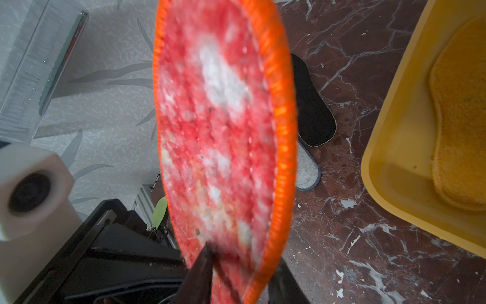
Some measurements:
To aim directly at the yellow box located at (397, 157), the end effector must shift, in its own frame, down.
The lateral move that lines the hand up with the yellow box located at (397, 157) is 228 mm right.
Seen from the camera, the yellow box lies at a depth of 244 mm.
